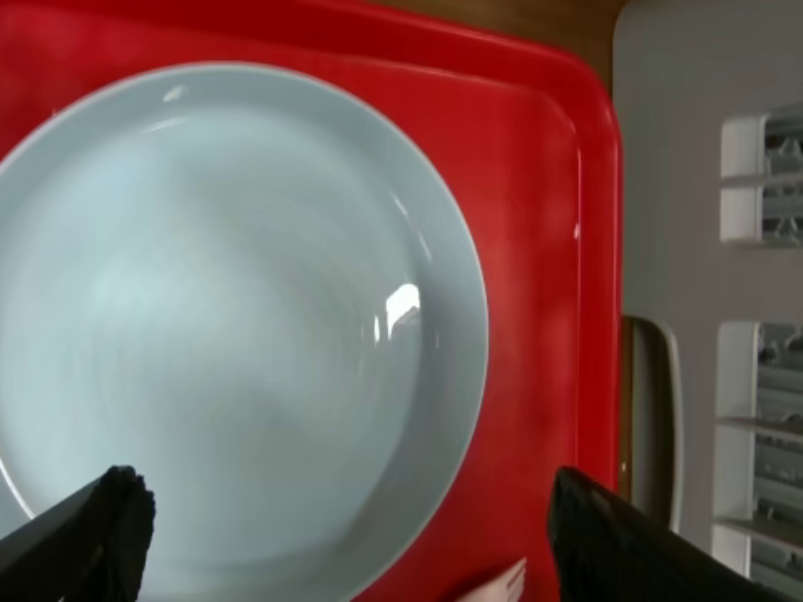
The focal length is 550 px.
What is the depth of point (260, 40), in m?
0.183
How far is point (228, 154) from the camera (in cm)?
17.8
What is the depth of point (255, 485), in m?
0.194
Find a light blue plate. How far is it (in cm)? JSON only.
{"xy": [206, 306], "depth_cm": 18.0}
